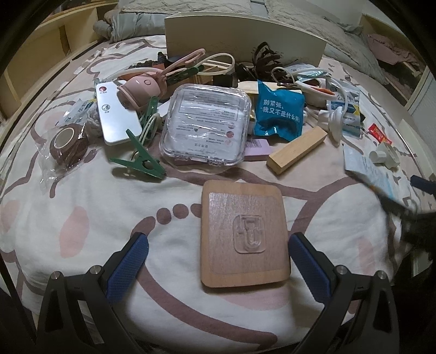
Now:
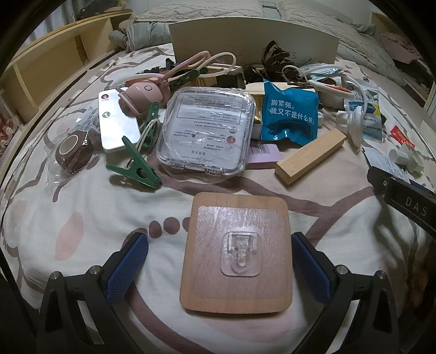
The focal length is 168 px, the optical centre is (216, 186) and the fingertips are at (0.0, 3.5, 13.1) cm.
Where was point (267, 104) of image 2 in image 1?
[260, 103]
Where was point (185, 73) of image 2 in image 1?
[183, 70]
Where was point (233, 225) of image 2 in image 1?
[241, 209]
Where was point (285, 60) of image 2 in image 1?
[275, 62]
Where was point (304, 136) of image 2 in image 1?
[289, 132]
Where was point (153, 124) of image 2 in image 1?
[154, 118]
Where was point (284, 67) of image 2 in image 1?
[274, 68]
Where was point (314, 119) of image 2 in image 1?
[299, 118]
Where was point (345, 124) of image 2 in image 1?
[327, 121]
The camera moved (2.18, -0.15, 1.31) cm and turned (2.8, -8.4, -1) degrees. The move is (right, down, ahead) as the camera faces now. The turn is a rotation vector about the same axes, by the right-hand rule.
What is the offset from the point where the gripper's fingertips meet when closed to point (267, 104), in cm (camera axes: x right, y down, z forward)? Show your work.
In image 1: (260, 103)
Lens distortion: large, but it has little effect on this depth
Without the rotation = (260, 103) rotated by (-2.8, 8.4, 1) degrees = (288, 110)
Disparity in x = 288 - 267 = 21 px
Pixels from centre = 288 - 216 = 72 px
Depth = (focal length * move right - pixels from centre * move ahead) / disparity = (168 * 2.18 - 72 * 1.31) / 21 = (366.24 - 94.32) / 21 = 271.92 / 21 = 12.9 cm
Right of the camera ~ 4.5 cm
Down from the camera ~ -7.2 cm
From the fingertips = (right, down, depth) - fingertips = (4.5, -7.2, 12.9) - (0.0, 3.5, 13.1) = (4.5, -10.7, -0.2) cm
Would the fingertips close on that exact spot? no
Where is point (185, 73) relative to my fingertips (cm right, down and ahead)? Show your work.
In image 1: (183, 70)
Lens distortion: large, but it has little effect on this depth
Without the rotation = (183, 70) rotated by (-2.8, 8.4, 1) degrees = (211, 83)
Disparity in x = 211 - 185 = 26 px
Pixels from centre = 211 - 216 = -5 px
Depth = (focal length * move right - pixels from centre * move ahead) / disparity = (168 * 2.18 - (-5) * 1.31) / 26 = (366.24 - (-6.55)) / 26 = 372.79 / 26 = 14.3 cm
Right of the camera ~ -3.2 cm
Down from the camera ~ -11.7 cm
From the fingertips = (right, down, depth) - fingertips = (-3.2, -11.7, 14.3) - (0.0, 3.5, 13.1) = (-3.2, -15.2, 1.2) cm
Would the fingertips close on that exact spot? no
